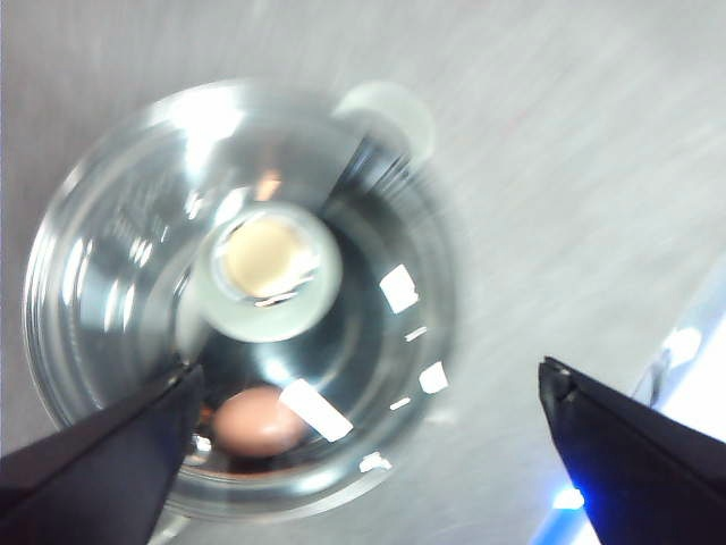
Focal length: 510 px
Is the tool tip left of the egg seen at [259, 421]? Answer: no
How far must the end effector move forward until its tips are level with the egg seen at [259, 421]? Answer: 15.4 cm
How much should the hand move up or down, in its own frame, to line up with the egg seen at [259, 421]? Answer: 12.8 cm down
